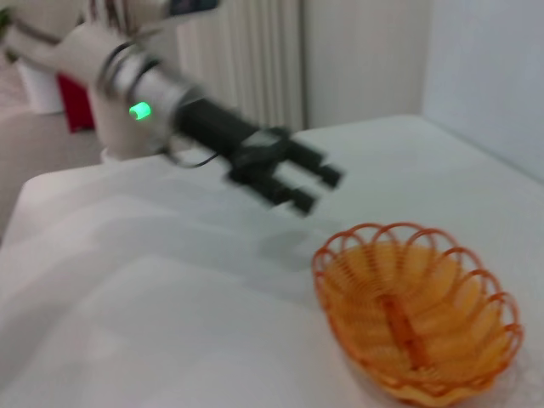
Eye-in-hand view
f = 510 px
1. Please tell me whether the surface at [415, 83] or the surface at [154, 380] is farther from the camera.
The surface at [415, 83].
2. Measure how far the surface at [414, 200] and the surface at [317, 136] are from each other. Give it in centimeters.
About 24.6 cm.
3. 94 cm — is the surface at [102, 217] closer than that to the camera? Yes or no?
Yes.
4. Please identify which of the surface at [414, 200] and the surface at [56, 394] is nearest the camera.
The surface at [56, 394].
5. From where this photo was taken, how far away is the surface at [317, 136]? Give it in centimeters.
About 77.7 cm.
